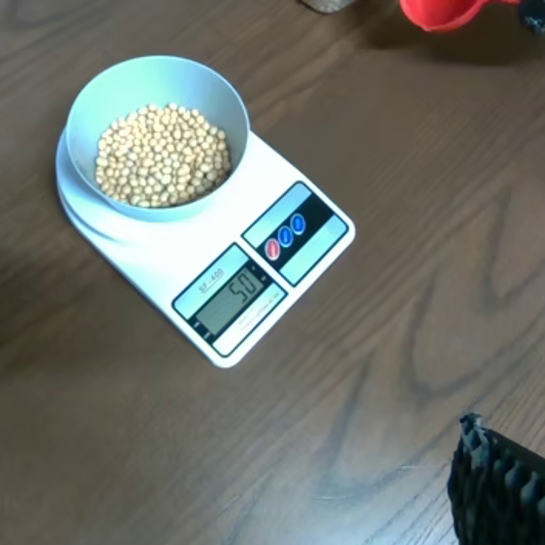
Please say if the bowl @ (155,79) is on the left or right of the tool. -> Left
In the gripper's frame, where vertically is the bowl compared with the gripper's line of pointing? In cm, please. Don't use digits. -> Up: four centimetres
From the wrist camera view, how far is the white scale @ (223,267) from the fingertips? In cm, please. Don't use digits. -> Twenty-seven centimetres
